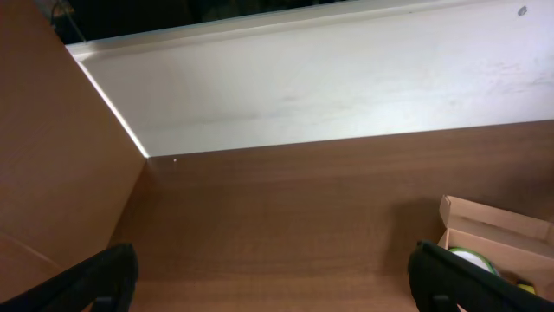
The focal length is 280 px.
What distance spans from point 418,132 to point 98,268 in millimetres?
932

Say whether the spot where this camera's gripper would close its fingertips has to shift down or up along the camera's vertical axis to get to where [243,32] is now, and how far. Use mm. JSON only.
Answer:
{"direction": "up", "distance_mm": 328}

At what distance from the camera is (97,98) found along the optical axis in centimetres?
77.0

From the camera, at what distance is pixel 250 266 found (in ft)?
2.121

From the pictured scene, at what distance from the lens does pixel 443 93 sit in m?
0.769

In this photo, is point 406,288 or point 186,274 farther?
point 186,274

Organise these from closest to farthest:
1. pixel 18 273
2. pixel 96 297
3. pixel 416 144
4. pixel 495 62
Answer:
pixel 96 297 < pixel 18 273 < pixel 495 62 < pixel 416 144

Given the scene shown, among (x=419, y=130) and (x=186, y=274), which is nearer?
(x=186, y=274)

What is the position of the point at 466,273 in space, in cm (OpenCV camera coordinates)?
(4.7, 2.9, 7.0)

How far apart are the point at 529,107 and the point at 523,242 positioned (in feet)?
1.406

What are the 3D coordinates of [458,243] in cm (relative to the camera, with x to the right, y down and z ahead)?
(35.5, 17.3, 55.1)

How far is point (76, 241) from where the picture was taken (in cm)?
65.4

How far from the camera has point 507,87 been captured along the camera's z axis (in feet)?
2.463

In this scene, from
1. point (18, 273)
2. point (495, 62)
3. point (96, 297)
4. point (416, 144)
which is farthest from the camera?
point (416, 144)

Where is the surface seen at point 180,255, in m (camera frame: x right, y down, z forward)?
(-0.243, 0.244, 0.693)

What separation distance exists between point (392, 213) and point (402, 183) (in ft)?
0.339

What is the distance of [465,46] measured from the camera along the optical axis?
67.4cm

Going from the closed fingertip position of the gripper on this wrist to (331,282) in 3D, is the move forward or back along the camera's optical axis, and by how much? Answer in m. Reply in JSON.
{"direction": "forward", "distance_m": 0.501}

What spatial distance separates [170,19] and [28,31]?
11.56 inches

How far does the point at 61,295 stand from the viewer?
0.205 feet

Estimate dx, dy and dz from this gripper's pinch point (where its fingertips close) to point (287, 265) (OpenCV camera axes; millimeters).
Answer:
(22, 213, 540)

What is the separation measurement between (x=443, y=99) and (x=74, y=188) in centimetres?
98.5

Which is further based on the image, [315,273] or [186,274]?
[186,274]

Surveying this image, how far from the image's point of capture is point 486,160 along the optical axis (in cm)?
75.4

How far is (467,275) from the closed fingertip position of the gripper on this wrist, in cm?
5.5

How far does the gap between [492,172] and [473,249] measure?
0.948 feet

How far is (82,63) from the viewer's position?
0.726 metres
